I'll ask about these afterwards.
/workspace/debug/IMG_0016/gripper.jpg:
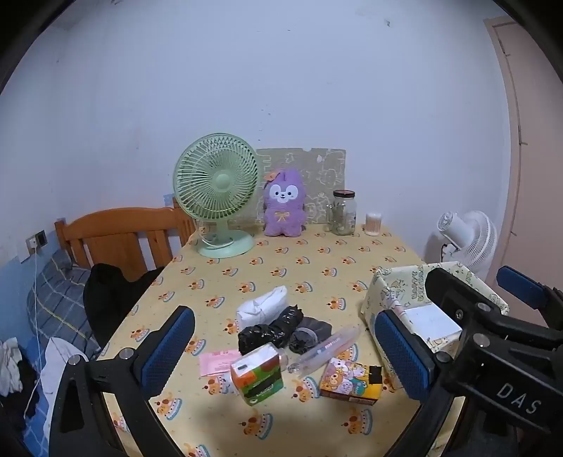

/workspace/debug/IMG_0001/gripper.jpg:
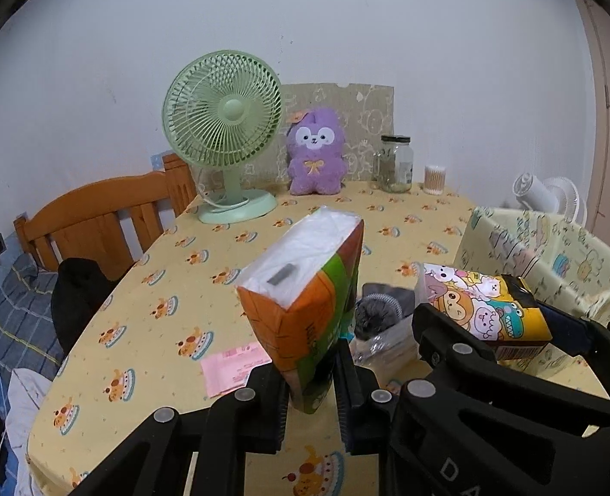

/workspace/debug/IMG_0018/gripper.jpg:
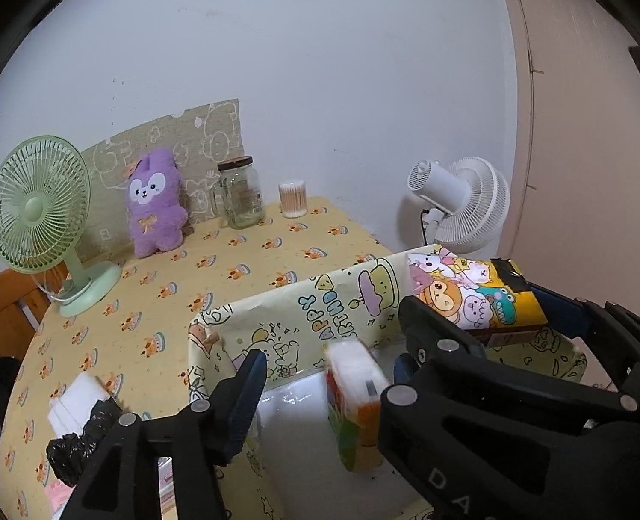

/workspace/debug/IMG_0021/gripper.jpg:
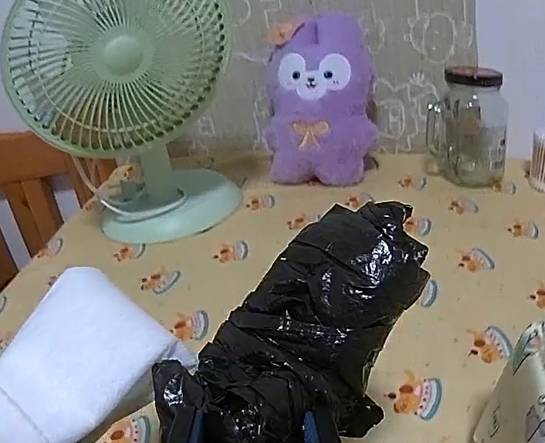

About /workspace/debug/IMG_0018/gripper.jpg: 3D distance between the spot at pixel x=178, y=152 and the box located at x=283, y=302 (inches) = 20.8
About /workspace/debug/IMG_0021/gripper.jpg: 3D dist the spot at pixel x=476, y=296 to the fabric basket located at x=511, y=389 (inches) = 7.4
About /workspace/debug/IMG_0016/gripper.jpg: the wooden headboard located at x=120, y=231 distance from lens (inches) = 29.4
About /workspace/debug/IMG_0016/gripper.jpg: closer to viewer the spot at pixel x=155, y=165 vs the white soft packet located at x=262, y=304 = white soft packet located at x=262, y=304
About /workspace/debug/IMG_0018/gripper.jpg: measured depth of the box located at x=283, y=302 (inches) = 6.3
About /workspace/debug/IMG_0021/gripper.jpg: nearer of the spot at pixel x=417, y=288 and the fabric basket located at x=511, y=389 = spot at pixel x=417, y=288
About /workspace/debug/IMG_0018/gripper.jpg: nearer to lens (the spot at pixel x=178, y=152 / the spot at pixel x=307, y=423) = spot at pixel x=307, y=423
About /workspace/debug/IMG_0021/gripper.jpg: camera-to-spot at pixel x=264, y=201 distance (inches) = 22.3
